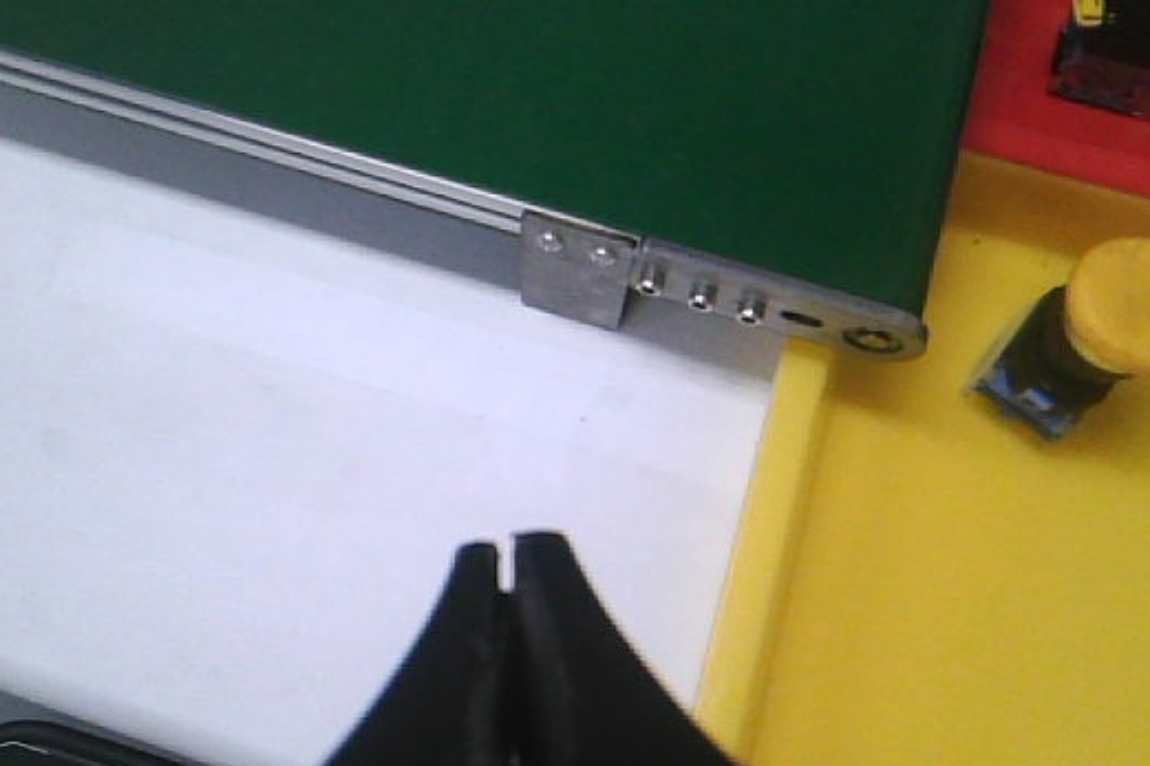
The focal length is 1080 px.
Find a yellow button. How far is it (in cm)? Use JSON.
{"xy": [1140, 303], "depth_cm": 28.2}
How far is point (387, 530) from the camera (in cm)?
34.2
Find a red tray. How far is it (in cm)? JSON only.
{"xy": [1144, 155], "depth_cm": 38.0}
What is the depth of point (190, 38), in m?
0.320
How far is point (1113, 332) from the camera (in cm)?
28.0
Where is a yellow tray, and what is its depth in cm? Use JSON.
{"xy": [963, 667], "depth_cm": 32.3}
